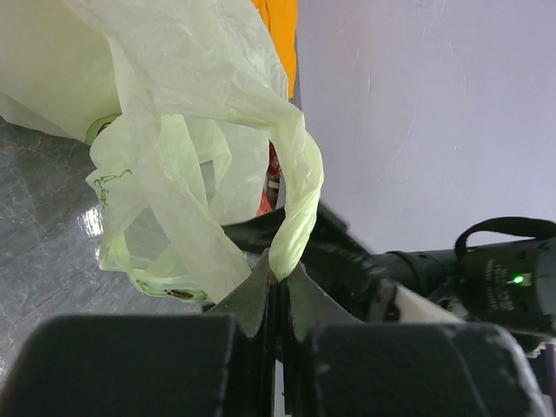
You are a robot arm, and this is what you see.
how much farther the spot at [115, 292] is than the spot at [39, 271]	7.4cm
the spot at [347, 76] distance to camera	83.3cm
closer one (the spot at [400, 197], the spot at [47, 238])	The spot at [47, 238]
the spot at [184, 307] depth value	47.6cm
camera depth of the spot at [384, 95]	82.1cm
